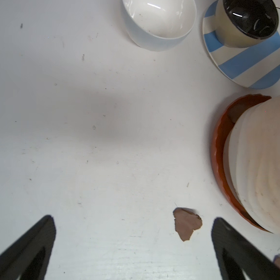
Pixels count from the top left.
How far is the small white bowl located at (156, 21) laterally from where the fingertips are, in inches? My estimate is 1.6 in to the right.
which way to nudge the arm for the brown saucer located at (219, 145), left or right Right!
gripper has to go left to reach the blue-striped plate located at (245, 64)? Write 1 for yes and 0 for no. 0
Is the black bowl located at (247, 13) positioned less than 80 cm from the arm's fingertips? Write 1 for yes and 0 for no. 1
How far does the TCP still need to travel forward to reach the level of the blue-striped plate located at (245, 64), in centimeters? 29.4 cm in the pointing direction.
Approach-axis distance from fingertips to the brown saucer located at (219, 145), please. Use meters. I'd say 0.170 m.
